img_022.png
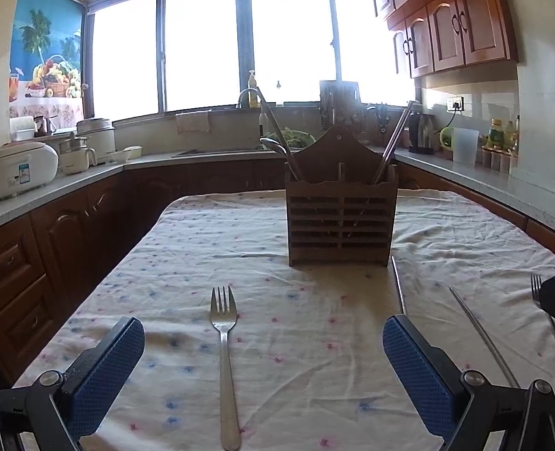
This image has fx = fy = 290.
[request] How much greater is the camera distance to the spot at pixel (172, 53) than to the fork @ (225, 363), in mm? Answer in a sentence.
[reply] My estimate is 1612 mm.
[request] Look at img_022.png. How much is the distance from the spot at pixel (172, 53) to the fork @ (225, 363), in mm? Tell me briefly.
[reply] Roughly 2279 mm.
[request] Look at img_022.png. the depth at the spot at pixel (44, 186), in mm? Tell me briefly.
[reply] Depth: 957 mm.
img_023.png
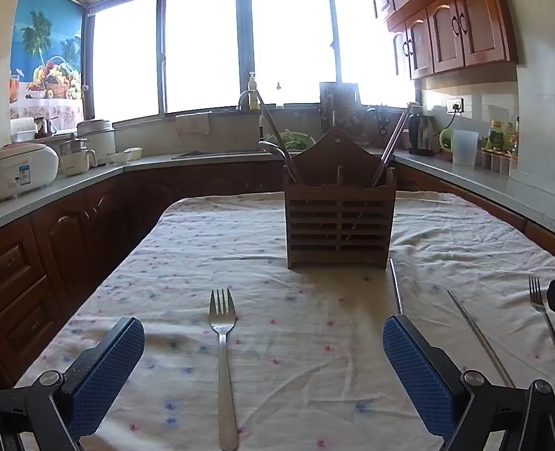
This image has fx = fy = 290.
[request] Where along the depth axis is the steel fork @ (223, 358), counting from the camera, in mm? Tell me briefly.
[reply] 232 mm or so.
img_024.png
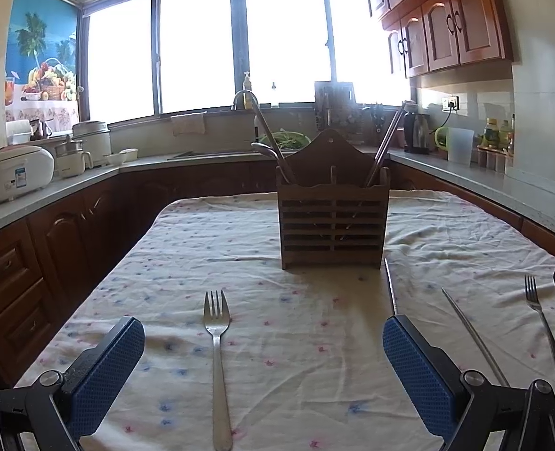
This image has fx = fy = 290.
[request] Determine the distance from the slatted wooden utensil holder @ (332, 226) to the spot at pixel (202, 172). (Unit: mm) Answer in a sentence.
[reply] I get 1135 mm.
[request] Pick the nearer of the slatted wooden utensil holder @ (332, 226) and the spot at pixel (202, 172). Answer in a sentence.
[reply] The slatted wooden utensil holder @ (332, 226) is closest.
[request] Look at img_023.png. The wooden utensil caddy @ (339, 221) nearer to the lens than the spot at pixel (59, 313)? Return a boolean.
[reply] True
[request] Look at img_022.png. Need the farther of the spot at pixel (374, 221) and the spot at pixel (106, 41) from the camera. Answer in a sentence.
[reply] The spot at pixel (106, 41) is further.
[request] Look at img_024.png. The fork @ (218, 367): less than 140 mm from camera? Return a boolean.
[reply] False
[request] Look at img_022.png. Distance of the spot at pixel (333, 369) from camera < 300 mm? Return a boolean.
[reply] True
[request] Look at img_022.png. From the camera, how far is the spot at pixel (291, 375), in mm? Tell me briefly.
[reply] 211 mm from the camera.
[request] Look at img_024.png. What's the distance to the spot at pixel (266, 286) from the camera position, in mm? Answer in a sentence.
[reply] It's 351 mm away.
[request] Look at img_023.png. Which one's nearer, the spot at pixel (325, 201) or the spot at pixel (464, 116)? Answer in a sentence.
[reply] The spot at pixel (325, 201) is nearer the lens.
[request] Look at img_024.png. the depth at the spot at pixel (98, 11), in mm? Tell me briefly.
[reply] Estimated at 1573 mm.
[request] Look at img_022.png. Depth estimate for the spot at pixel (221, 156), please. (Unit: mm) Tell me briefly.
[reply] Roughly 1352 mm from the viewpoint.
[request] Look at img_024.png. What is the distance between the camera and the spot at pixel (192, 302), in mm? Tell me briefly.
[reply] 317 mm, roughly.
